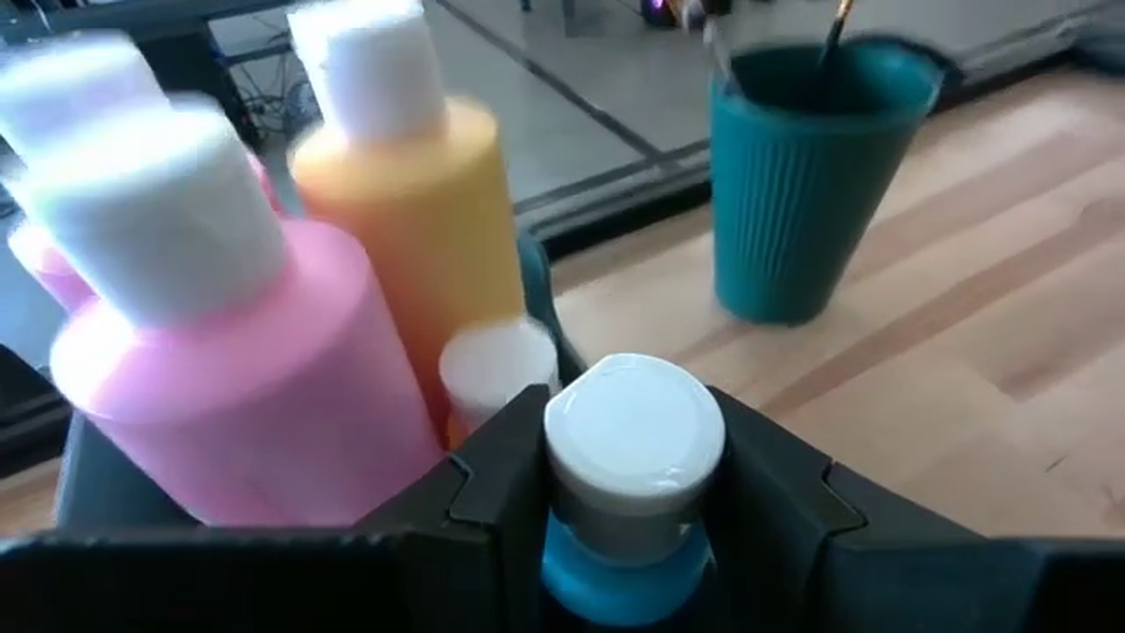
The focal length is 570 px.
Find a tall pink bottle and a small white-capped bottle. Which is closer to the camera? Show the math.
Tall pink bottle: pixel (231, 352), depth ≈ 7.9 cm
Small white-capped bottle: pixel (498, 368), depth ≈ 12.4 cm
Comparison: 7.9 < 12.4
Closer: tall pink bottle
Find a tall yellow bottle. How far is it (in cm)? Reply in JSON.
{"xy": [408, 210], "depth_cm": 11.7}
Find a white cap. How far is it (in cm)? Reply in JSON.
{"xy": [635, 461], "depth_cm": 7.8}
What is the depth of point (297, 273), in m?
0.090
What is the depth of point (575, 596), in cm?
9.2
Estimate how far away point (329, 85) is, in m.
0.111
